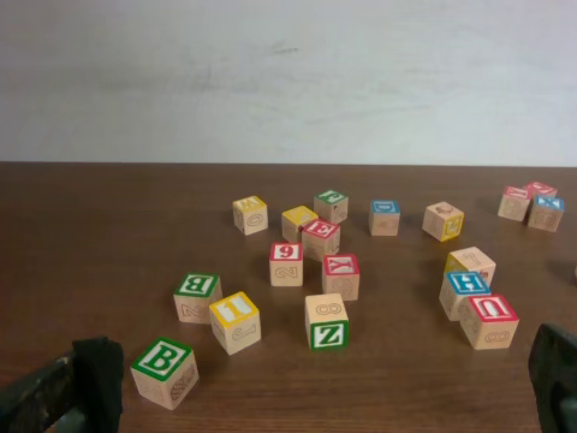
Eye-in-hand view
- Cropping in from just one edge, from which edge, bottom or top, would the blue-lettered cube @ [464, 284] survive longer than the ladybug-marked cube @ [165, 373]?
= bottom
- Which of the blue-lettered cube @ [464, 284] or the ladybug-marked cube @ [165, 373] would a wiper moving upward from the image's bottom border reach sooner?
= the ladybug-marked cube
